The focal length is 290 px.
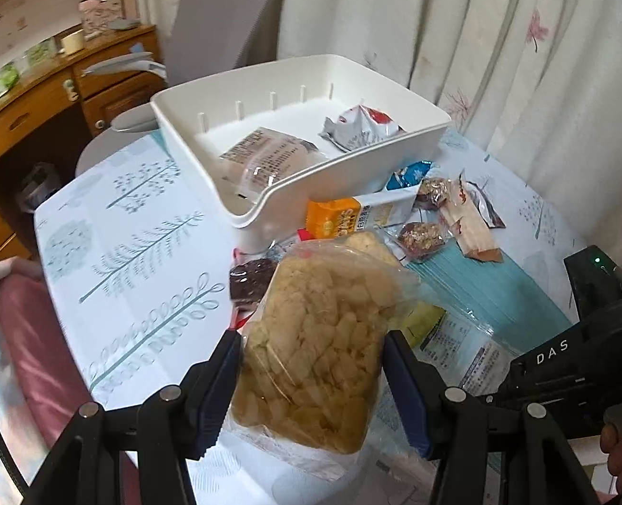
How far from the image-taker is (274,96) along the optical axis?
0.41 metres

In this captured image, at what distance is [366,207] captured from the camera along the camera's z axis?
0.887 feet

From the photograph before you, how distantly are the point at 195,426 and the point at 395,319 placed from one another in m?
0.09

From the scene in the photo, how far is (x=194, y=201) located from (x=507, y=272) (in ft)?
1.24

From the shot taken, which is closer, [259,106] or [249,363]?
[249,363]

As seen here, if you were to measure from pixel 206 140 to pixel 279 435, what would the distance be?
389mm

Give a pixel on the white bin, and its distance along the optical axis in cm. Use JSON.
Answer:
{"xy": [197, 131], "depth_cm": 37.4}

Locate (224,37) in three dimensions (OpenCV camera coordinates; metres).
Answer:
(-0.195, -0.491, 0.516)

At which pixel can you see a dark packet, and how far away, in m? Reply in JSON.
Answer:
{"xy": [249, 281], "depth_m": 0.238}

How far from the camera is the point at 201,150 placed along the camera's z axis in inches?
14.31

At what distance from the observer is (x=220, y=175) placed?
1.052ft

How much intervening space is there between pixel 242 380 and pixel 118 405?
169mm

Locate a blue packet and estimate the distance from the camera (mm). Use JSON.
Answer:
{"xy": [411, 176], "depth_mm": 314}

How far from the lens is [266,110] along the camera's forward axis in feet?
1.40

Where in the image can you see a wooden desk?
(1, 131)

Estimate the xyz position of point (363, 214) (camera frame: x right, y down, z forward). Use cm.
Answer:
(5.0, -3.6, 27.6)

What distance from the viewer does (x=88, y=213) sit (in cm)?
28.8

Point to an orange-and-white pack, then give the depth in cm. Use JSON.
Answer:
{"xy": [349, 221], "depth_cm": 27.6}

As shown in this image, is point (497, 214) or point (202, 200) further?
point (497, 214)

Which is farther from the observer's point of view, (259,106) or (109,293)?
(259,106)

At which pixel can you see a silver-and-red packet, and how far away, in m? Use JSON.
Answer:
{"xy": [359, 128], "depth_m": 0.337}

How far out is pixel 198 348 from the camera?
220 mm

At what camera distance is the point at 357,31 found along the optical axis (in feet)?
1.58
